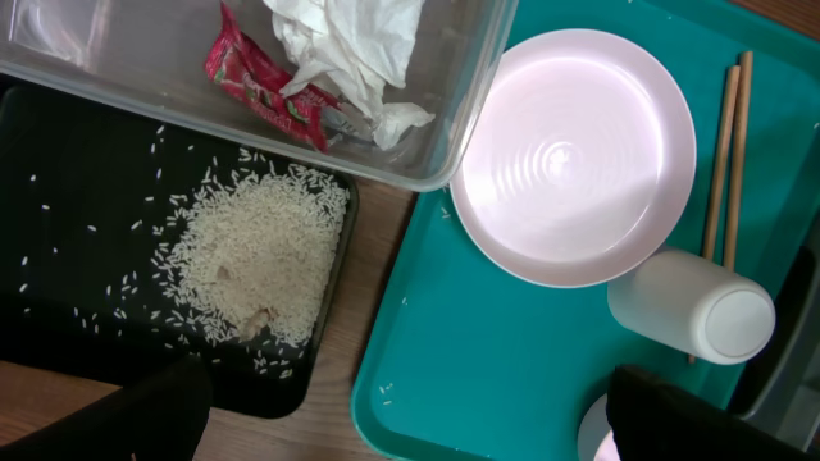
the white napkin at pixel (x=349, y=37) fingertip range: 22.0 cm
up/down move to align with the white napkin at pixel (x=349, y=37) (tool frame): Up by 6.7 cm
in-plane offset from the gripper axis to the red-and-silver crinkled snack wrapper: Left by 10.3 cm and up by 5.1 cm
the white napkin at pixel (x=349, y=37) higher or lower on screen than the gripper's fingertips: Higher
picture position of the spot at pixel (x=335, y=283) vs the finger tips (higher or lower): Higher
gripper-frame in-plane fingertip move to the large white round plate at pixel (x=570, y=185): Right by 12.3 cm and down by 3.7 cm
